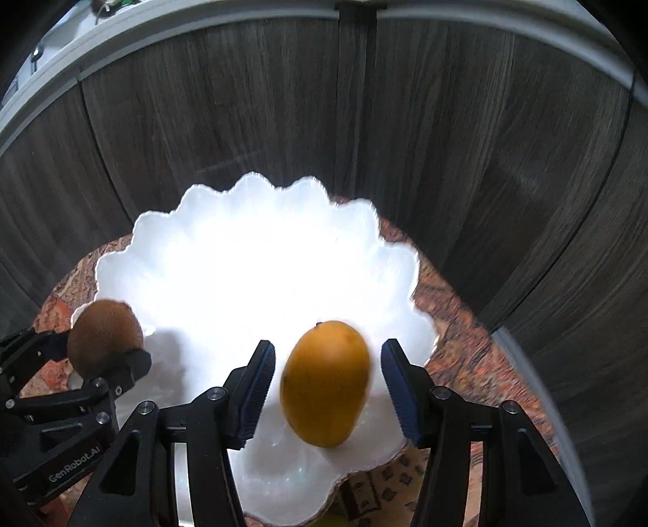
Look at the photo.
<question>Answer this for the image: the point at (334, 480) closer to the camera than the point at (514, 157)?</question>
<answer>Yes.</answer>
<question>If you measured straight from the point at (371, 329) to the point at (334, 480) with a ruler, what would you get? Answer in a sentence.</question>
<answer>The estimated distance from the point at (334, 480) to the point at (371, 329) is 10.7 cm.</answer>
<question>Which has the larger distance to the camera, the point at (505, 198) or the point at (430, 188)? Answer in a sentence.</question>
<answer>Comparing the point at (430, 188) and the point at (505, 198), the more distant object is the point at (430, 188).</answer>
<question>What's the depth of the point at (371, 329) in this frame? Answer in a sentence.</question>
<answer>The estimated depth of the point at (371, 329) from the camera is 17.6 cm.</answer>
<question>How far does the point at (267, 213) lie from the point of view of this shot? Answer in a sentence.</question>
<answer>The point at (267, 213) has a depth from the camera of 23.5 cm.</answer>
